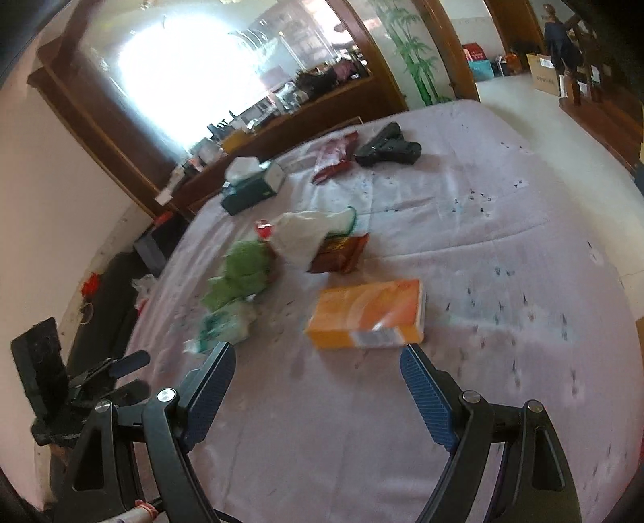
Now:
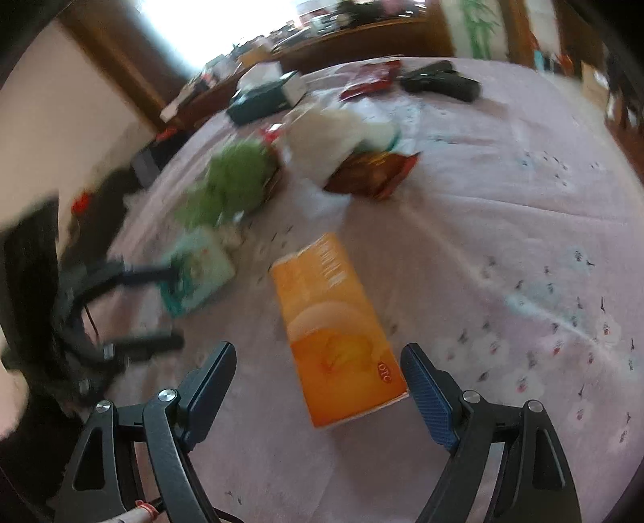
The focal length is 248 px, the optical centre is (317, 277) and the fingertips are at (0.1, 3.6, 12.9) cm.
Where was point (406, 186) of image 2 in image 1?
[365, 255]
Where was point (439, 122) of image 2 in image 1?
[388, 193]
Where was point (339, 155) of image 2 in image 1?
[314, 247]
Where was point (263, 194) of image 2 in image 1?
[266, 279]
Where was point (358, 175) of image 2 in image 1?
[329, 258]
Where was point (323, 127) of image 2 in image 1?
[300, 231]
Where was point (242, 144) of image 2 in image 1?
[244, 241]
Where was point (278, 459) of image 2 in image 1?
[291, 472]
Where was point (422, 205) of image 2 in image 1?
[376, 269]
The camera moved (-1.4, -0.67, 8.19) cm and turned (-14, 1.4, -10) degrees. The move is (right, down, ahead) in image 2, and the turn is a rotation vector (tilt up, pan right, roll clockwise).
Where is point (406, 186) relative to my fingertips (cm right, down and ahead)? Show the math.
Match in image 1: (365, 255)
Lens distortion: too large to triangulate
Depth ~ 17.4 cm
Right of the camera ~ 7.0 cm
Down from the camera ~ -7.1 cm
Offset = (right, down, depth) - fingertips = (7.0, -7.1, 17.4) - (0.1, 3.6, 12.9) = (6.9, -10.7, 4.5) cm
If I closed now, would that point be between the fingertips? no
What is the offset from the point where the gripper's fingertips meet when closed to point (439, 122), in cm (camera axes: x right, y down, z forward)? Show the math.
Match in image 1: (388, 193)
Lens distortion: too large to triangulate
Depth ~ 19.8 cm
Right of the camera ~ 12.8 cm
Down from the camera ~ -16.2 cm
Offset = (right, down, depth) - fingertips = (12.8, -16.2, 19.8) - (0.1, 3.6, 12.9) = (12.7, -19.8, 6.9) cm
If I closed now, would that point be between the fingertips? no
